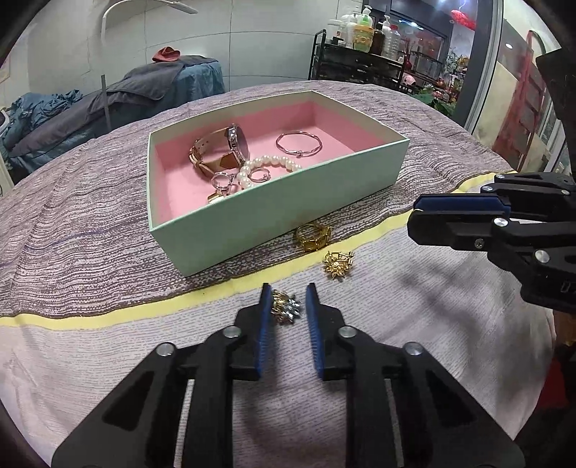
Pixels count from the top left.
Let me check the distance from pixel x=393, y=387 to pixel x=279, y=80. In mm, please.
about 1444 mm
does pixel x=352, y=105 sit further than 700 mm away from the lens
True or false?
false
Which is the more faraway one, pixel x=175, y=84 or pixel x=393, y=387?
pixel x=175, y=84
